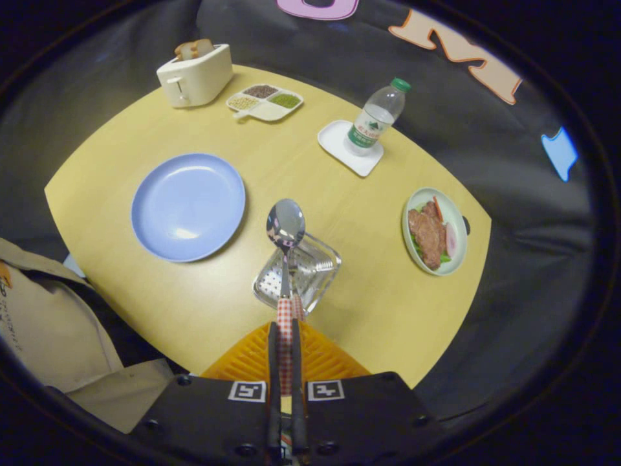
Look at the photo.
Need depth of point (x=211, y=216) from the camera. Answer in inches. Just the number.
13.0
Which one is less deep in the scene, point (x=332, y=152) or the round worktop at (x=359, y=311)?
round worktop at (x=359, y=311)
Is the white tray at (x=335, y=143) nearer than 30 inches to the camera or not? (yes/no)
Yes
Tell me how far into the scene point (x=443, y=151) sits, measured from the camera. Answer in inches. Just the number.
20.1
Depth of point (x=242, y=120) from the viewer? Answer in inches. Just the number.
15.9
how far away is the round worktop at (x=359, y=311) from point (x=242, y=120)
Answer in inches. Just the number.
20.6
